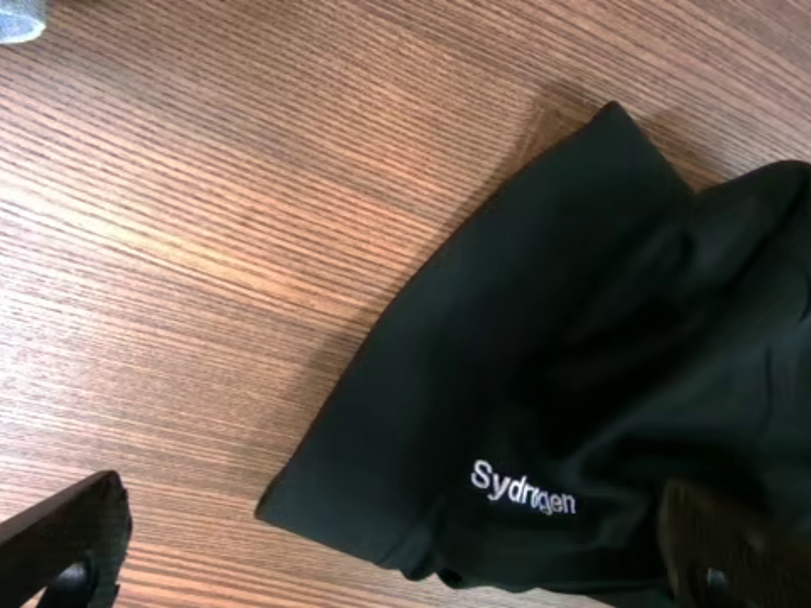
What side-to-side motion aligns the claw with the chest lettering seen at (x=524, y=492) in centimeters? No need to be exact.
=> It's 5 centimeters right.
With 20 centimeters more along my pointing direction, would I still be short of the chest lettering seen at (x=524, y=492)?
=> nope
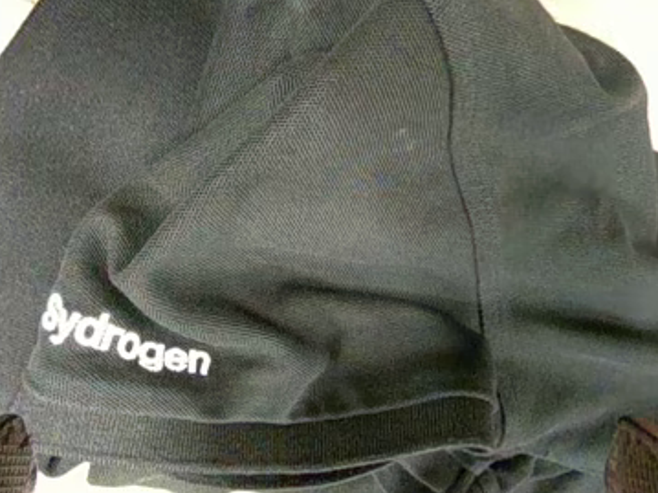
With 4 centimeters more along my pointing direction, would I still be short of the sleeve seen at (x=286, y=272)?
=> yep
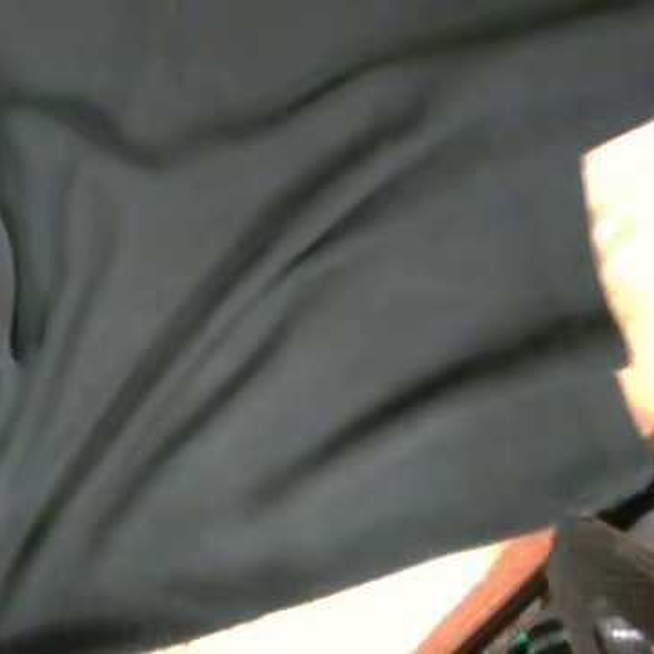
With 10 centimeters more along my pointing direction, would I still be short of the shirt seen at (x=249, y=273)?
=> yep
